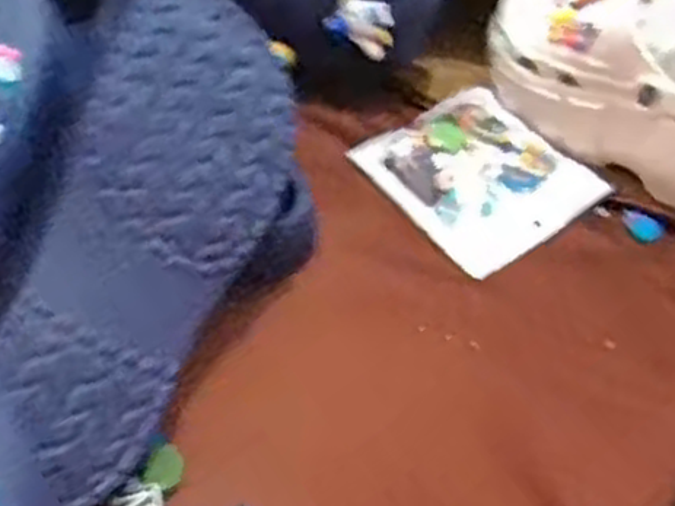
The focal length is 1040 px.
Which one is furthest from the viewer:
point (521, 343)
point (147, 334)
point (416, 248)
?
point (416, 248)

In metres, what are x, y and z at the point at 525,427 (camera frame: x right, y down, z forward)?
(0.105, 0.098, 0.572)

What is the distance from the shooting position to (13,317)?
1.713 ft

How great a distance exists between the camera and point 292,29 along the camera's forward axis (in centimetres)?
74.6

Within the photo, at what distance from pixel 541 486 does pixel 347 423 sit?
4.50 inches

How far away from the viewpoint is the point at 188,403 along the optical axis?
1.933 feet

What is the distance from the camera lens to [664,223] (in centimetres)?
66.4

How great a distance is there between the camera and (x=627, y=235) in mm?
669

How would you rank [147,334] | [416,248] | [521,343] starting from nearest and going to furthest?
1. [147,334]
2. [521,343]
3. [416,248]

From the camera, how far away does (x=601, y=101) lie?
0.68 metres

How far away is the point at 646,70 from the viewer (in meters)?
0.64

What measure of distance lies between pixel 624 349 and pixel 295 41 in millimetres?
323

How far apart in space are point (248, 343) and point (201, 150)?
114 millimetres

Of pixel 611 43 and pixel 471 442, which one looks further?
pixel 611 43

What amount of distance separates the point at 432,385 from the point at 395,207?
15.6 centimetres

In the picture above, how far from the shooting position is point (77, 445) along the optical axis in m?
0.53

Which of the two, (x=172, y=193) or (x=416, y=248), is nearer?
(x=172, y=193)

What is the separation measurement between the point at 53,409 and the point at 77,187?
4.61 inches

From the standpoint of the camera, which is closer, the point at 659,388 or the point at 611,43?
the point at 659,388

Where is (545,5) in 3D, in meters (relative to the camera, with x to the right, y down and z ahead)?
(0.149, -0.177, 0.739)

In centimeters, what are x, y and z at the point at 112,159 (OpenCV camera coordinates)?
(-11.9, -5.0, 57.4)

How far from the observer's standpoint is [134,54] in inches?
23.09

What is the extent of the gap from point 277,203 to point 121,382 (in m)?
0.14
